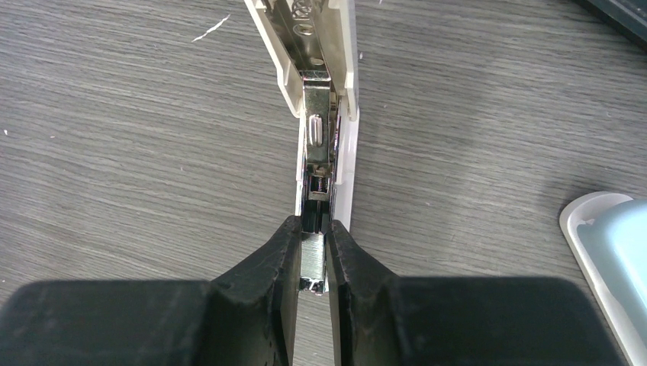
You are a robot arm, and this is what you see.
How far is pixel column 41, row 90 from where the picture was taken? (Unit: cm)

20 centimetres.

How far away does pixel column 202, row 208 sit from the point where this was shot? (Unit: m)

0.20 metres.

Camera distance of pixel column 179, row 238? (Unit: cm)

20 centimetres.

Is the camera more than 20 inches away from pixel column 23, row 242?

No.

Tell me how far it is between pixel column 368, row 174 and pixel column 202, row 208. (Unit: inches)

4 inches.

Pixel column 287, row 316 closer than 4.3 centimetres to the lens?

No.

